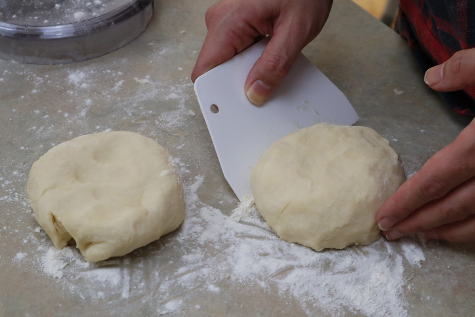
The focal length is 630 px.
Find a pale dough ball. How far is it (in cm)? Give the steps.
Pixel: (107, 193)
Endpoints: (28, 193), (182, 193)
Apparent size = 182 - 28 = 154 px
Physical size ≈ 12.5 cm
Depth = focal length × physical size / apparent size = 630 × 12.5 / 154 = 51.1 cm
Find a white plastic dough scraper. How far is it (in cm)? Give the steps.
Pixel: (264, 119)
Endpoints: (209, 130), (335, 87)
Apparent size = √((335 - 209)² + (130 - 87)²) = 133 px
Physical size ≈ 12.0 cm
Depth = focal length × physical size / apparent size = 630 × 12.0 / 133 = 56.8 cm
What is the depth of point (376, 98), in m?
0.663
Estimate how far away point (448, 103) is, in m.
0.640
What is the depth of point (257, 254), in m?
0.520
